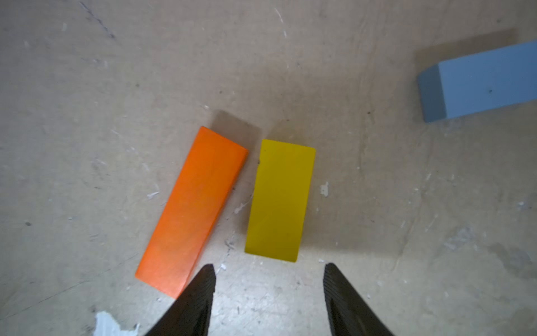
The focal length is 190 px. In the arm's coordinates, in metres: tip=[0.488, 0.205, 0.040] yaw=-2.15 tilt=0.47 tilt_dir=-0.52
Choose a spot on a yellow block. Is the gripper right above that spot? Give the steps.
Yellow block: at (280, 200)
Spot straight below the gripper: (268, 264)
Offset right in the picture ≈ 0.006 m
Offset up in the picture ≈ 0.034 m
Picture right, in the arm's axes = (cos(yaw), sin(yaw)) = (cos(-2.15), sin(-2.15)) = (-0.547, -0.837)
Picture up, in the arm's axes = (-sin(yaw), cos(yaw)) = (0.837, -0.547)
Move = offset right × picture right + offset up × picture up = 0.006 × (-0.547, -0.837) + 0.034 × (0.837, -0.547) = (0.025, -0.024) m
Goal = tip + move = (0.488, 0.205) + (0.025, -0.024) = (0.513, 0.181) m
Distance to move = √(0.025² + (-0.024)²) = 0.035 m
Lined up (within 0.02 m)? 0.035 ≥ 0.02, so no
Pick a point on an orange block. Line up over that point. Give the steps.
Orange block: at (191, 209)
Spot straight below the gripper: (268, 264)
Offset right in the picture ≈ -0.043 m
Offset up in the picture ≈ 0.028 m
Picture right, in the arm's axes = (cos(yaw), sin(yaw)) = (cos(-2.15), sin(-2.15)) = (-0.547, -0.837)
Picture up, in the arm's axes = (-sin(yaw), cos(yaw)) = (0.837, -0.547)
Move = offset right × picture right + offset up × picture up = -0.043 × (-0.547, -0.837) + 0.028 × (0.837, -0.547) = (0.047, 0.021) m
Goal = tip + move = (0.488, 0.205) + (0.047, 0.021) = (0.535, 0.226) m
Distance to move = √(0.047² + 0.021²) = 0.051 m
Already lined up (within 0.02 m)? 0.051 ≥ 0.02, so no
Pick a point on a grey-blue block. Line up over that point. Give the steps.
Grey-blue block: at (482, 84)
Spot straight below the gripper: (268, 264)
Offset right in the picture ≈ 0.113 m
Offset up in the picture ≈ 0.093 m
Picture right, in the arm's axes = (cos(yaw), sin(yaw)) = (cos(-2.15), sin(-2.15)) = (-0.547, -0.837)
Picture up, in the arm's axes = (-sin(yaw), cos(yaw)) = (0.837, -0.547)
Move = offset right × picture right + offset up × picture up = 0.113 × (-0.547, -0.837) + 0.093 × (0.837, -0.547) = (0.016, -0.145) m
Goal = tip + move = (0.488, 0.205) + (0.016, -0.145) = (0.504, 0.060) m
Distance to move = √(0.016² + (-0.145)²) = 0.146 m
Already lined up (within 0.02 m)? 0.146 ≥ 0.02, so no
